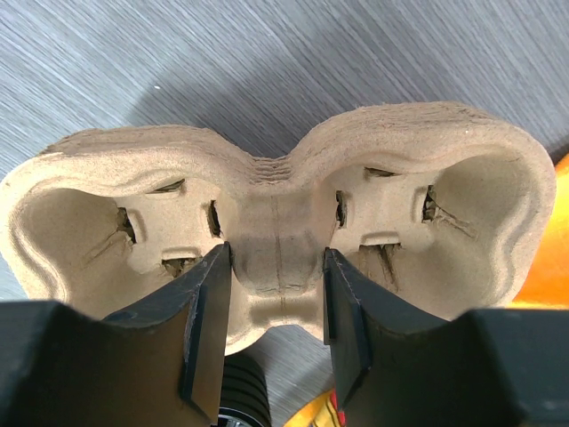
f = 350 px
camera to the cardboard carrier seen at column 81, row 231 distance pls
A. 15.1 cm B. 7.8 cm C. 29.3 cm
Answer:
A
Which is closer: the point at column 58, row 213, the point at column 435, row 402?
A. the point at column 58, row 213 B. the point at column 435, row 402
Answer:
B
Find the distance between the cardboard carrier seen at column 81, row 231 and the point at column 435, row 402.
A. 1.7 cm B. 3.5 cm C. 15.3 cm D. 7.3 cm
Answer:
C
How far off is the point at column 482, row 190 from whoever took this picture?
A. 29.0 cm B. 7.8 cm C. 4.0 cm D. 15.0 cm
Answer:
D
Find the distance between the point at column 316, row 358 and the camera.
A. 45.2 cm B. 20.6 cm C. 30.5 cm D. 13.9 cm
Answer:
C
